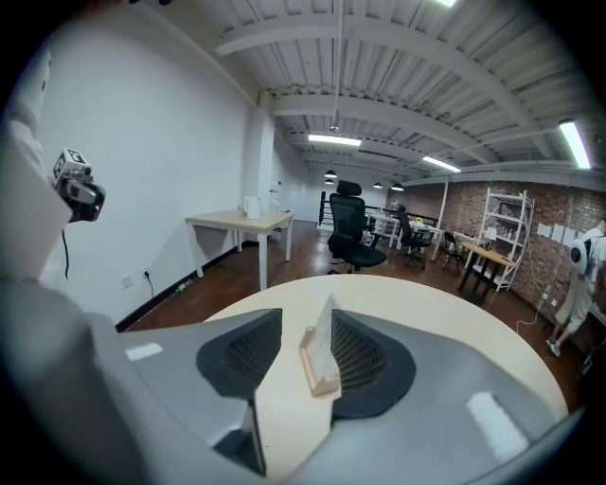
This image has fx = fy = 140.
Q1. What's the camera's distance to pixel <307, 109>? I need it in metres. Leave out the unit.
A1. 1.977

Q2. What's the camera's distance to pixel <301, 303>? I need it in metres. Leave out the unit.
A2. 0.372

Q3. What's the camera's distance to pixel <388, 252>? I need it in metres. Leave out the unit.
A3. 3.058

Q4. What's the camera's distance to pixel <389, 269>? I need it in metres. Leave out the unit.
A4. 2.209

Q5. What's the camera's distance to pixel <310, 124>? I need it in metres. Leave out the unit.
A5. 3.114

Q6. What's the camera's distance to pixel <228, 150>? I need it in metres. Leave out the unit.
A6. 1.673

